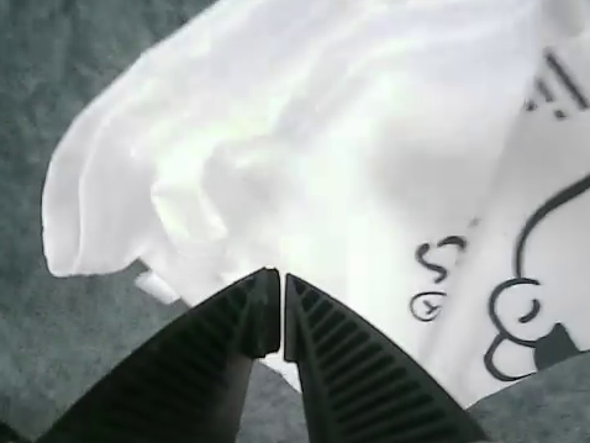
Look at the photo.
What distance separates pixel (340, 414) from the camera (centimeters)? 9.1 centimeters or so.
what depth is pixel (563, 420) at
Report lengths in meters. I'd say 0.232 meters.
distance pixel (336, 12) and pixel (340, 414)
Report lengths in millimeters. approx 99 millimeters
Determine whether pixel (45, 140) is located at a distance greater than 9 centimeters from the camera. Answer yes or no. Yes
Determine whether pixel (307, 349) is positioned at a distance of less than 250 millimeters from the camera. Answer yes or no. Yes
